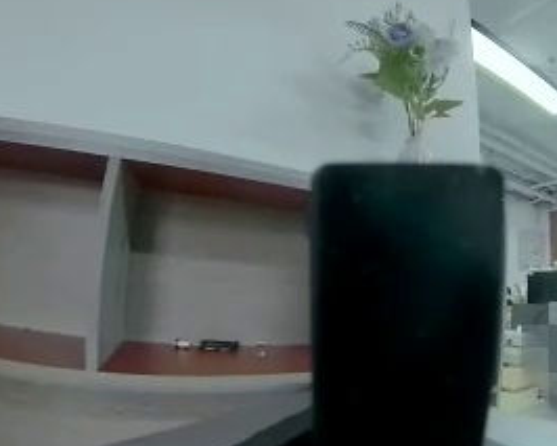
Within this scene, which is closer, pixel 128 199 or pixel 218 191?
pixel 128 199

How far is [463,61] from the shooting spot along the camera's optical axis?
649mm

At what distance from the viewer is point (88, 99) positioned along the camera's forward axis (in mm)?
429

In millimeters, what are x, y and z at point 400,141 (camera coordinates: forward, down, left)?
(566, -161, -229)

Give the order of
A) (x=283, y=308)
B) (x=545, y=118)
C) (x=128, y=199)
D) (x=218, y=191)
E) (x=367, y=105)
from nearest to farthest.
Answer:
(x=128, y=199), (x=218, y=191), (x=283, y=308), (x=367, y=105), (x=545, y=118)

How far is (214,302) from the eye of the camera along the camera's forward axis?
0.45m

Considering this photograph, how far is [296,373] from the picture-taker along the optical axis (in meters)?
0.33

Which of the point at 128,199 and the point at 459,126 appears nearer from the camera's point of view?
the point at 128,199

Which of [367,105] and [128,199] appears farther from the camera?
[367,105]

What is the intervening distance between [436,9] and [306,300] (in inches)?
30.24

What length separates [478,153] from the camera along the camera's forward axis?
2.038ft

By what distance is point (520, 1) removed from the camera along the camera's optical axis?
1.37 meters

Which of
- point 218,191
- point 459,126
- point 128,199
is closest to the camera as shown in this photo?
point 128,199

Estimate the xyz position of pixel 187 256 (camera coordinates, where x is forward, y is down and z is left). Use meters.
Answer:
(0.443, 0.045, 0.126)

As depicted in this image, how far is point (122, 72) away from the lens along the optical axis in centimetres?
44.5

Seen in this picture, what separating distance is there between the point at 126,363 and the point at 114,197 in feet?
0.56

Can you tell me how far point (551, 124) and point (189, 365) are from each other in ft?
12.13

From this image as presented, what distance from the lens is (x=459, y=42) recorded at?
65.7 cm

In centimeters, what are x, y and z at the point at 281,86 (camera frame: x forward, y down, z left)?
(51.0, -22.5, 0.1)

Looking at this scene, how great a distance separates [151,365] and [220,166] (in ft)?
0.72

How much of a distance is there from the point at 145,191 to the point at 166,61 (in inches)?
7.93

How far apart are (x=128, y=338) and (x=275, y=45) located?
0.50m

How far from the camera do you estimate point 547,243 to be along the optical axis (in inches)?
155.82
